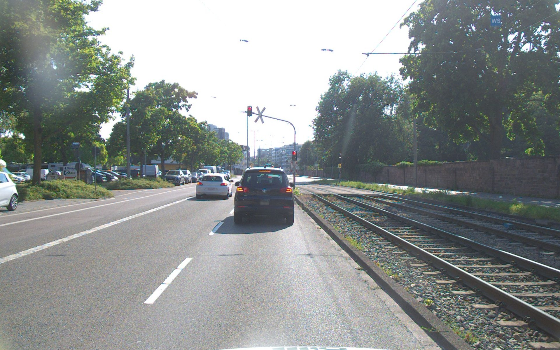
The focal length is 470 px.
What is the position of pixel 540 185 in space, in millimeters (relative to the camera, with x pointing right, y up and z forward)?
(13484, -649, 24856)

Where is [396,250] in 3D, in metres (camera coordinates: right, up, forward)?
(2.28, -1.52, 9.57)

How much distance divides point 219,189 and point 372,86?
2266 inches

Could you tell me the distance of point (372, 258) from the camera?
27.4 ft

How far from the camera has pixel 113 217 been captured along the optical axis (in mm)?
15017

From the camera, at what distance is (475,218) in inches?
656

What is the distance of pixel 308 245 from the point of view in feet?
32.6

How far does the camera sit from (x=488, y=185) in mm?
30541

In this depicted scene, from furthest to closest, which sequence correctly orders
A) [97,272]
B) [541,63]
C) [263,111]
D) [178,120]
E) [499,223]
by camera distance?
1. [178,120]
2. [263,111]
3. [541,63]
4. [499,223]
5. [97,272]

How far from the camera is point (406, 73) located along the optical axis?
3126cm

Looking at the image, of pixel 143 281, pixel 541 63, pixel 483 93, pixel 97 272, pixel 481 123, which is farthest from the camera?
pixel 481 123

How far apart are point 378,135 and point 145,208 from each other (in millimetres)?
58975

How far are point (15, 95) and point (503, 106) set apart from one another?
30.5 meters

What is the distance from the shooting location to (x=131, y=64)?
1186 inches

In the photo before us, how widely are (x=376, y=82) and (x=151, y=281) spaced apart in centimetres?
7635

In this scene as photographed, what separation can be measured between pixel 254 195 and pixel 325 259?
215 inches

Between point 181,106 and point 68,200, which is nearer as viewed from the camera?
point 68,200

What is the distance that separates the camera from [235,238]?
10787 millimetres

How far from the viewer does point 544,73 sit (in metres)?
23.9

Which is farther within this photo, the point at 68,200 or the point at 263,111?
the point at 263,111

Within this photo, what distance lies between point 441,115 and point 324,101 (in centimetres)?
4801

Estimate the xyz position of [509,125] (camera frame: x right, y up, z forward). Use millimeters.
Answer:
(15328, 3029, 32115)

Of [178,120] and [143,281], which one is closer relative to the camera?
[143,281]
